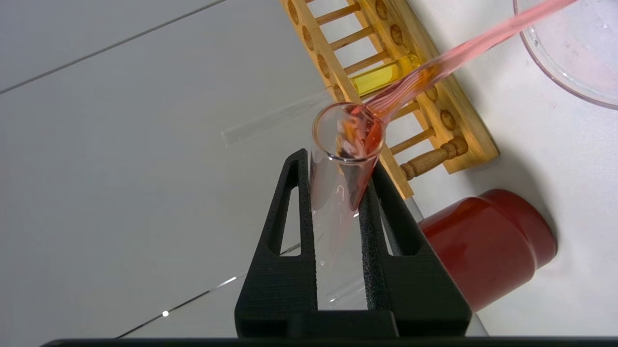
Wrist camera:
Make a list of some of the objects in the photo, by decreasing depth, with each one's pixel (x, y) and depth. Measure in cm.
1. yellow liquid test tube: [365, 83], 25.7 cm
2. wooden test tube rack: [460, 140], 25.6 cm
3. red jar: [492, 243], 22.5 cm

